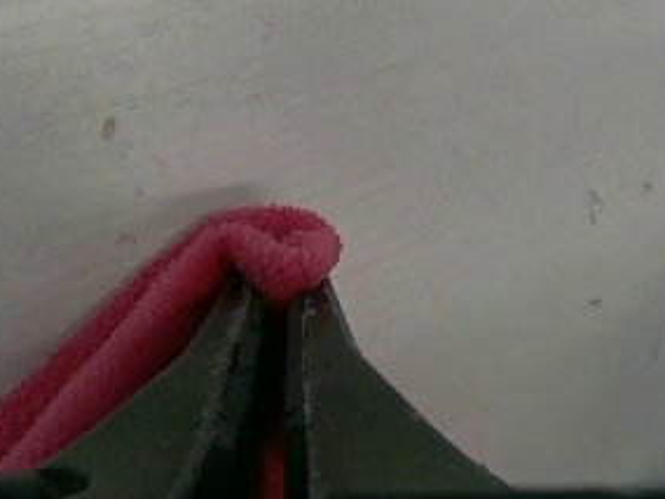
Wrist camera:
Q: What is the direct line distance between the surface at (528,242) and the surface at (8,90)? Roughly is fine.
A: Approximately 4 inches
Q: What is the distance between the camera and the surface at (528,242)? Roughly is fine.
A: Approximately 7 inches
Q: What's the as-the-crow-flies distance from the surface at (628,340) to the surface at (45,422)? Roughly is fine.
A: Approximately 5 inches
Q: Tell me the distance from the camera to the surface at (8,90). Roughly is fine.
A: Approximately 5 inches
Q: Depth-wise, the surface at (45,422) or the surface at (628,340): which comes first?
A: The surface at (45,422)
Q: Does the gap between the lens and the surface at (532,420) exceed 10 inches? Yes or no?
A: No
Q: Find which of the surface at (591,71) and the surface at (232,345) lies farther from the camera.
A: The surface at (591,71)
